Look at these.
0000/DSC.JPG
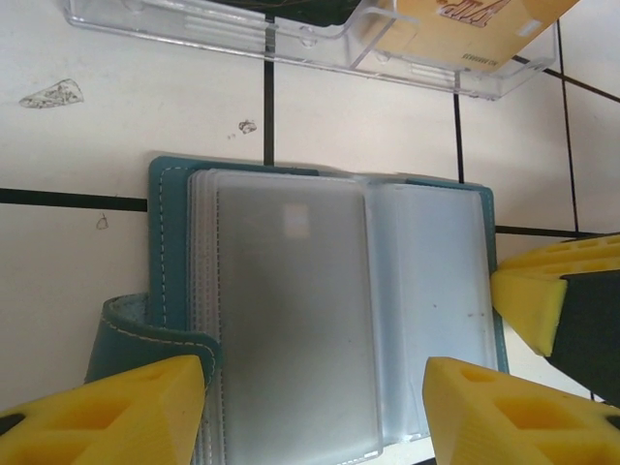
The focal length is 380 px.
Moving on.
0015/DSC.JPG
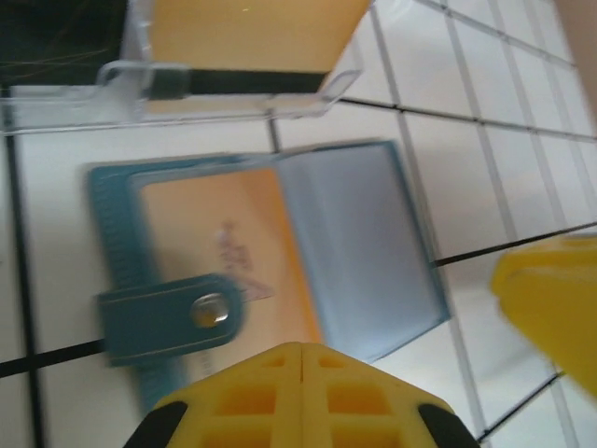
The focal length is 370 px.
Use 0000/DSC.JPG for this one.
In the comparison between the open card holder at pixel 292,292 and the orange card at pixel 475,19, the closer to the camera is the open card holder.
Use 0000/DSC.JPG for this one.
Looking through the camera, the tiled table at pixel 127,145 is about 0.11m away.
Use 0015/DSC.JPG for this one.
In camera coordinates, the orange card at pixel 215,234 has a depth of 0.14m.
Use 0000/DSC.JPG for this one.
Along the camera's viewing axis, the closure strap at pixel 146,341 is 0.09m out.
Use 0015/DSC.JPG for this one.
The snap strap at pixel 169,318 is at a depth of 0.10m.
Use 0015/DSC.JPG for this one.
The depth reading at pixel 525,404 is 0.23m.
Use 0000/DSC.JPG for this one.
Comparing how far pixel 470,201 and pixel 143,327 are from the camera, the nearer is pixel 143,327.
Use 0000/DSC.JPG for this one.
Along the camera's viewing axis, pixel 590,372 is 0.14m out.
